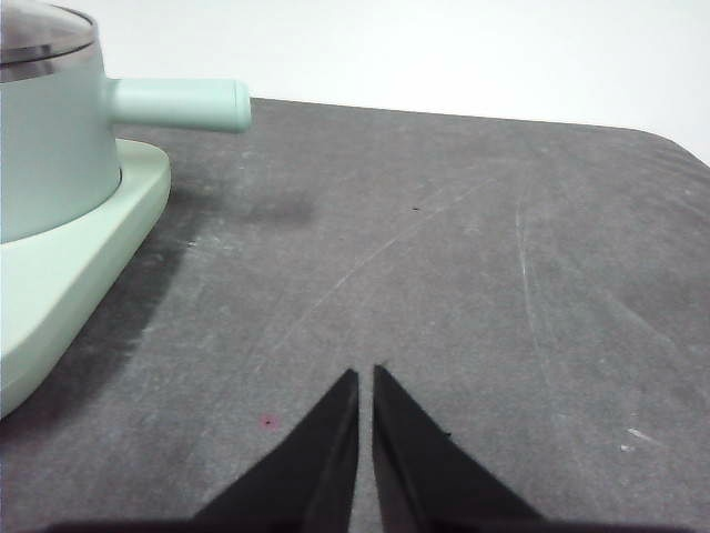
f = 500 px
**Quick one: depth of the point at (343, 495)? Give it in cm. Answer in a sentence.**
That's 9.5 cm.

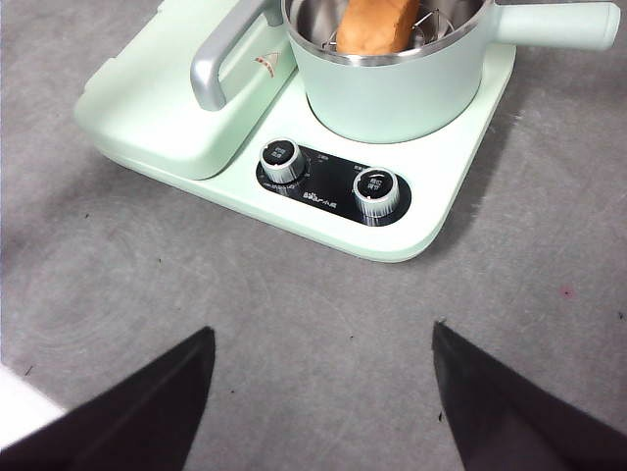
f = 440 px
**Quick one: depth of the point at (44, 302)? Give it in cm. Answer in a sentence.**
That's 42.1 cm.

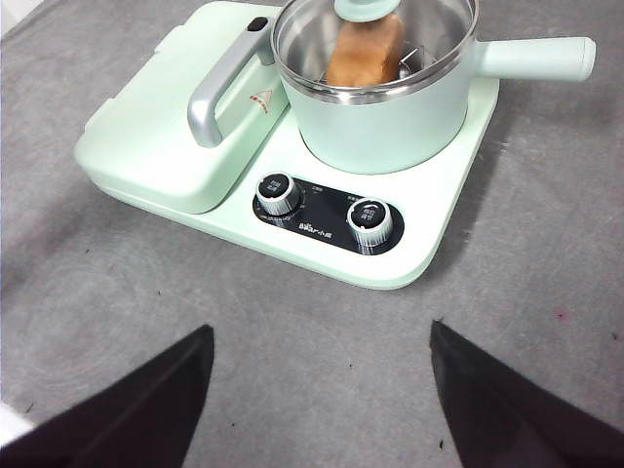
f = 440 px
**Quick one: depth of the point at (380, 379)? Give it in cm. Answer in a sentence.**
That's 33.8 cm.

